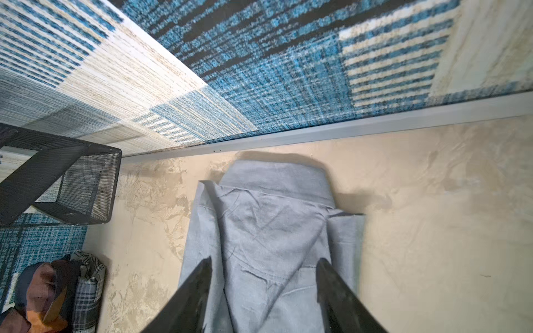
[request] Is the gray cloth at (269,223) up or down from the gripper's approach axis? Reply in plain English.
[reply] Move the gripper down.
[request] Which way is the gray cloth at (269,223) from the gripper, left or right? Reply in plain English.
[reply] It's right for the gray cloth at (269,223).
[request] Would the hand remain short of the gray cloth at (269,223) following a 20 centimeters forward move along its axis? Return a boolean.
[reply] false
